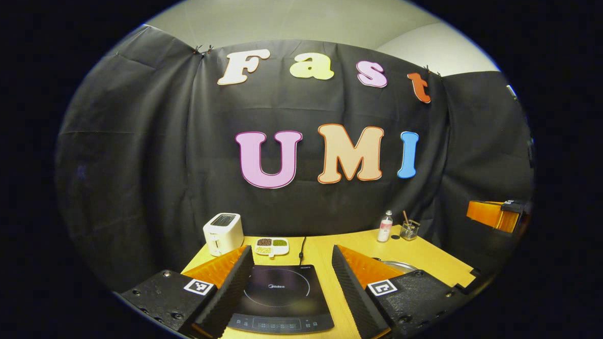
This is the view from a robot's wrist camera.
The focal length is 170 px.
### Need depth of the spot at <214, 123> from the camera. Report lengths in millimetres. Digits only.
665

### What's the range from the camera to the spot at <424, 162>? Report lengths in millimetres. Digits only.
777

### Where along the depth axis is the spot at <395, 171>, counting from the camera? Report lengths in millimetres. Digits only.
762

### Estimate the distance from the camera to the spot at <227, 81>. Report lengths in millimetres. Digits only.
655

